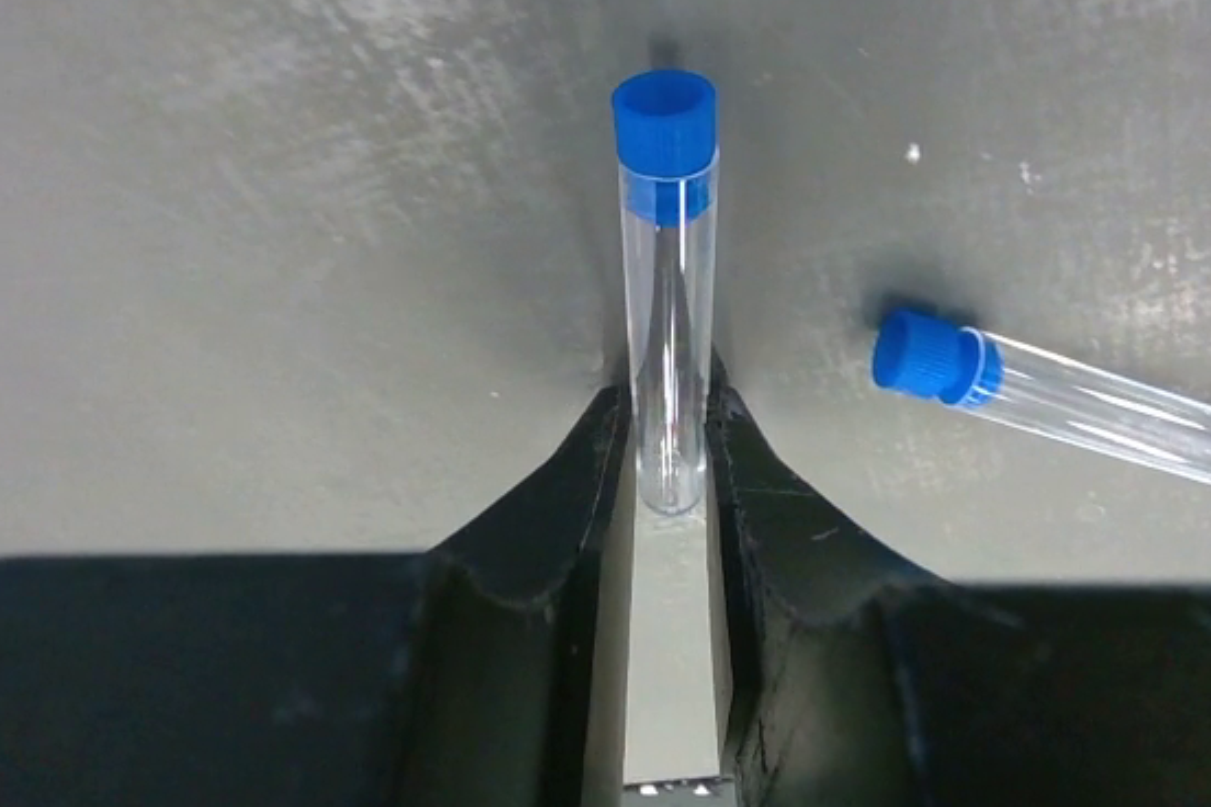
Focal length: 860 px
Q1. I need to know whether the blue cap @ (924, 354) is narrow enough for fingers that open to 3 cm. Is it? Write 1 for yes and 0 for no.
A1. 1

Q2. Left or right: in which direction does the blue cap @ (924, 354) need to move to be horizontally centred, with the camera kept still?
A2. left

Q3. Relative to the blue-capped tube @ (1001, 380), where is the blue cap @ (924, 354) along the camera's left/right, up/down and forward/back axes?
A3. left 1.7 cm / up 0.5 cm / back 1.5 cm

